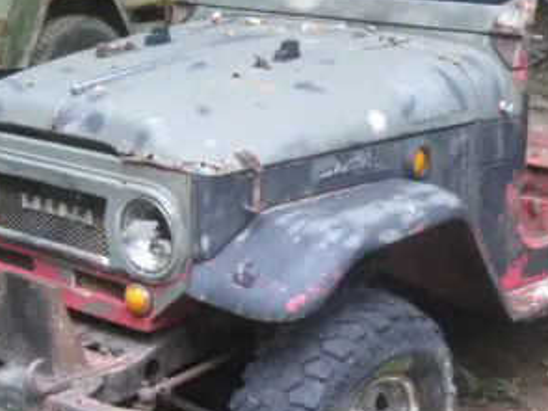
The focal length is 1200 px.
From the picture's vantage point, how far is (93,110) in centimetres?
364

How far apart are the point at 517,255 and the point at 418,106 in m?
0.86

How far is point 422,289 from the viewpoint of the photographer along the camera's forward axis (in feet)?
15.0

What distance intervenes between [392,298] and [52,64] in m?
1.52

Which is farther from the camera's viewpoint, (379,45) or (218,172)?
(379,45)

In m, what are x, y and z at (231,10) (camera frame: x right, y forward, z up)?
(-0.18, 5.04, 0.81)

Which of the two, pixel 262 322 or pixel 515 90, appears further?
pixel 515 90

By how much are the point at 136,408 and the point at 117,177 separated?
2.21 feet

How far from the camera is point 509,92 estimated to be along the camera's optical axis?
174 inches

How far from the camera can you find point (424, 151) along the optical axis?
403 cm

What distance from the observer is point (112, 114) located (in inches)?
141

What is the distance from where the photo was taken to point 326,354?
3484 mm

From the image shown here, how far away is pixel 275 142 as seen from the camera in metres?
3.53

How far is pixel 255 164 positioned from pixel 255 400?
26.5 inches

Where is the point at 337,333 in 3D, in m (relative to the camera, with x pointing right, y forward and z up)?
(0.19, 3.54, -0.38)

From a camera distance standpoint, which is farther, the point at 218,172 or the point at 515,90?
the point at 515,90

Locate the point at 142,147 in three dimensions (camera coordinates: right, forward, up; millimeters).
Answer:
(-374, 3448, 164)

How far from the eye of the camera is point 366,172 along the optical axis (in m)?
3.81

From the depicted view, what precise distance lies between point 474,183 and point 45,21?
6088mm

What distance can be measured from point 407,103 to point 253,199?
0.78 metres

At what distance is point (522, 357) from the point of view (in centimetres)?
537
